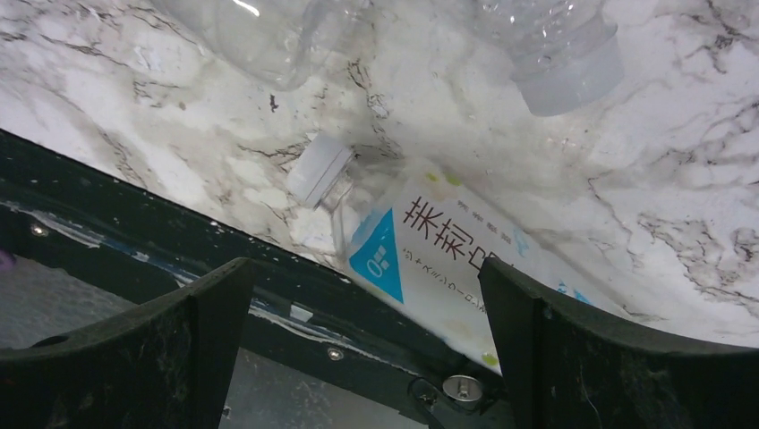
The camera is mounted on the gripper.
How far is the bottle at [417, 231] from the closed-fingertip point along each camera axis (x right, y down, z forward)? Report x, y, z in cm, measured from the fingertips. (2.0, -1.3, -0.8)
